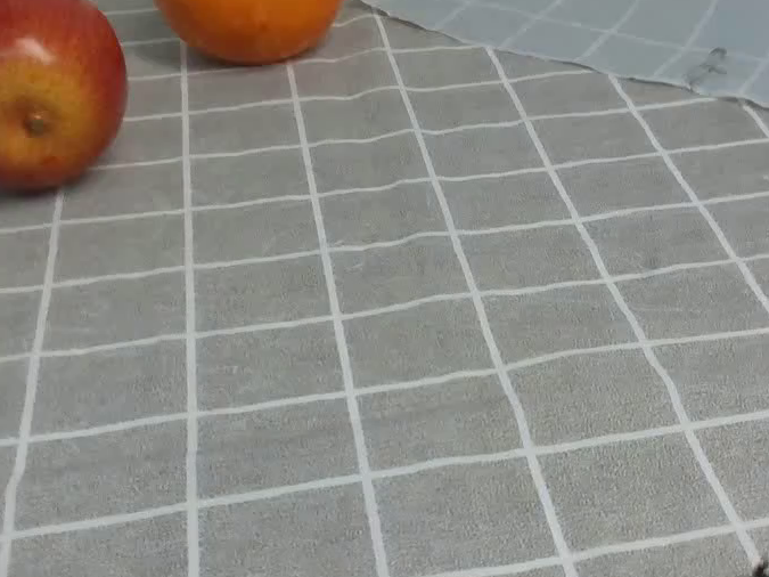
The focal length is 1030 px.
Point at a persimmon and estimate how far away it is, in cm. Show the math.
Pixel: (248, 17)
Endpoints: (165, 19), (333, 19)
Size in pixels = 333 - 165 = 168 px
Physical size ~ 7.5 cm
Distance = focal length * physical size / size in pixels = 1030 * 7.5 / 168 = 46.0 cm
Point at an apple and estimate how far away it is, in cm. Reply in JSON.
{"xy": [6, 55], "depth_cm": 35.7}
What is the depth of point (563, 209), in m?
0.393
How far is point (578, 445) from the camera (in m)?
0.300
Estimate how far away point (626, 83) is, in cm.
46.9
